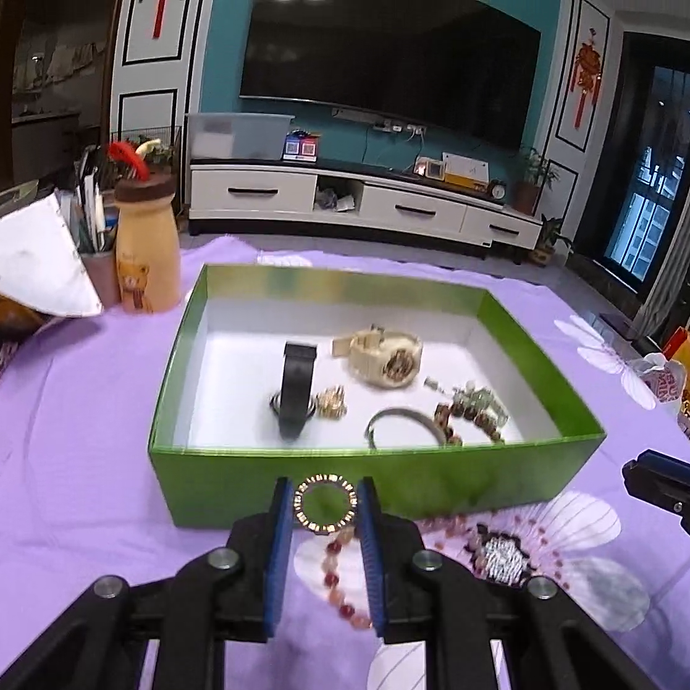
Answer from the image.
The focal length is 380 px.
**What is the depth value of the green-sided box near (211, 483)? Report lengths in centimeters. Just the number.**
17.4

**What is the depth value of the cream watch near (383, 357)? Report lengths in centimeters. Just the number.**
30.3

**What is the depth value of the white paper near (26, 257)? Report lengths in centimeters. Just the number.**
29.4

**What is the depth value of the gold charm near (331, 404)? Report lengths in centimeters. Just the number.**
28.5

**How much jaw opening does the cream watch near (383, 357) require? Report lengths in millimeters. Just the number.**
81

